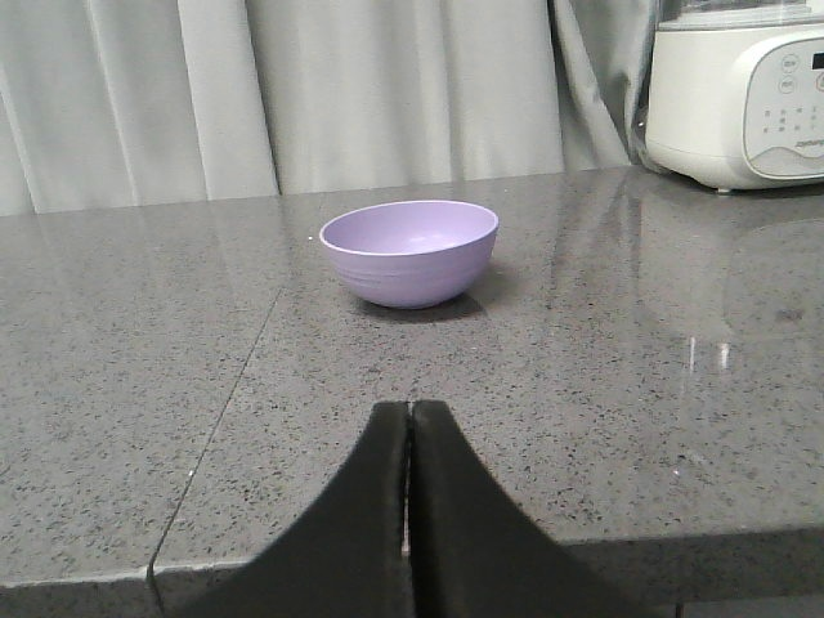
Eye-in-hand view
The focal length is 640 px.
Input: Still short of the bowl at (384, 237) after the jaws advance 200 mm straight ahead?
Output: yes
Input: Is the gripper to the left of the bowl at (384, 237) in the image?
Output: no
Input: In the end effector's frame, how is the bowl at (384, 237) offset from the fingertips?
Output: left: 19 mm, down: 81 mm, forward: 412 mm
